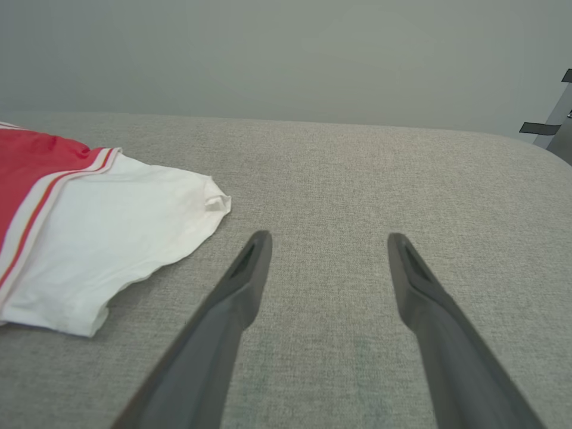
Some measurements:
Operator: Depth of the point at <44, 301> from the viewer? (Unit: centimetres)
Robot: 15.4 centimetres.
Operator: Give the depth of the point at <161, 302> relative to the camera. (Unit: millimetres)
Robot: 165 millimetres.
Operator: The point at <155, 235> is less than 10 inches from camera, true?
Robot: Yes.
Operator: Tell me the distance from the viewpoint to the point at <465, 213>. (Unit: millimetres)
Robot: 212 millimetres.
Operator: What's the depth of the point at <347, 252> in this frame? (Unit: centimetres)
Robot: 18.6 centimetres.
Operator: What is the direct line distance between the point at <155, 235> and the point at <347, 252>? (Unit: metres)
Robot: 0.120 metres.
